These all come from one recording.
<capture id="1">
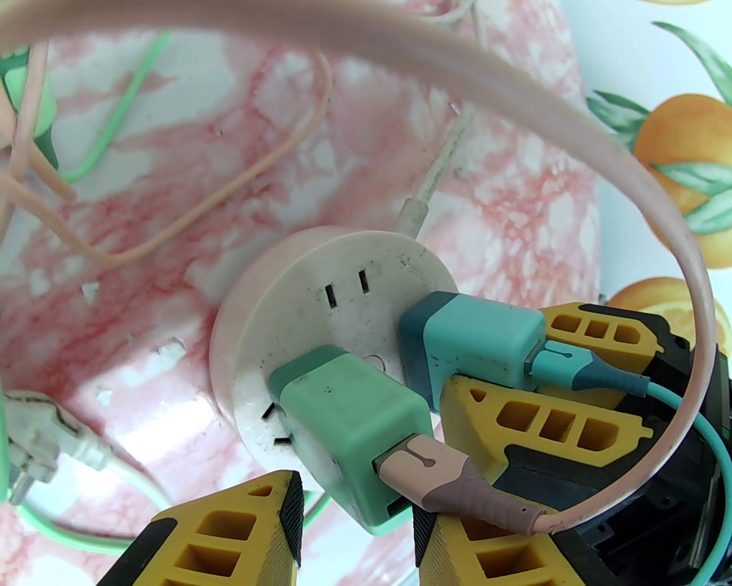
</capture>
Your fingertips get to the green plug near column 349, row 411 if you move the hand 0.4 cm to the right, 2.1 cm up and 0.2 cm forward.
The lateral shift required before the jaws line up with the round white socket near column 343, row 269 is 0.4 cm to the right.
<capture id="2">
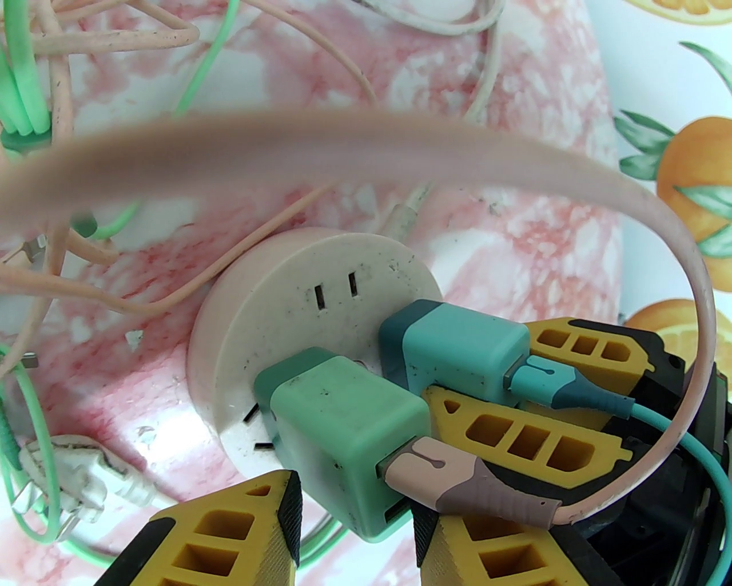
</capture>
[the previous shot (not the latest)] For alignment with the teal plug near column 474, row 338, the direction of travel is right.
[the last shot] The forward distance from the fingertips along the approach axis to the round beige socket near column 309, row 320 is 3.9 cm.
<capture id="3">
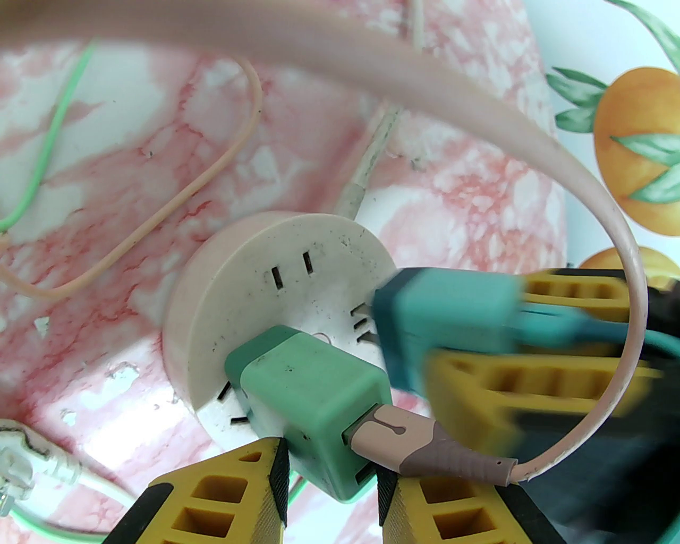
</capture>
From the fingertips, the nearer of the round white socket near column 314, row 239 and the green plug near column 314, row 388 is the green plug.
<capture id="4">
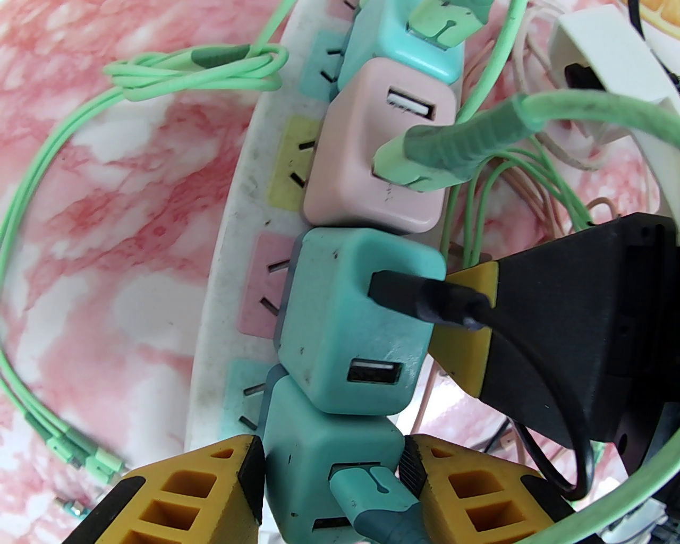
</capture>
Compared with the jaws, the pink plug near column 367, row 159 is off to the right.
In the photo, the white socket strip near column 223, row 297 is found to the left of the gripper.
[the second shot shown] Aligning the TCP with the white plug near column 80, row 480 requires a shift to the left.
